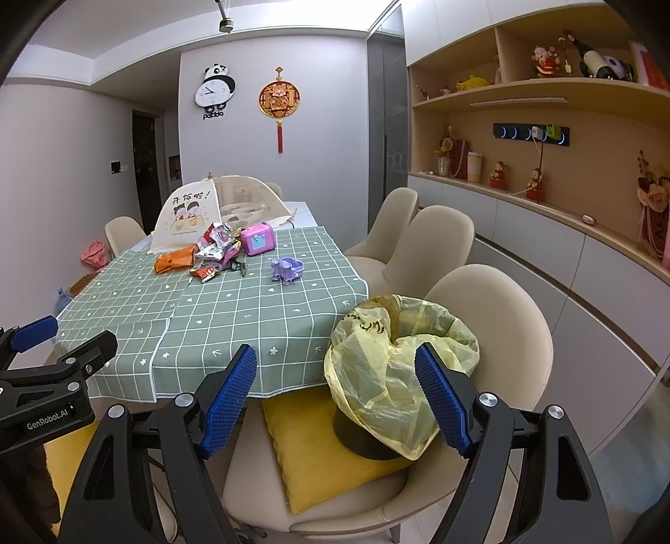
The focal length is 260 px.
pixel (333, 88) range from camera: 1.9 m.
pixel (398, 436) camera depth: 0.3 m.
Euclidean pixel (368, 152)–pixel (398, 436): 2.4 m.
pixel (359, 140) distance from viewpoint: 2.2 m.
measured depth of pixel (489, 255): 0.9 m.
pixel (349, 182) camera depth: 2.3 m.
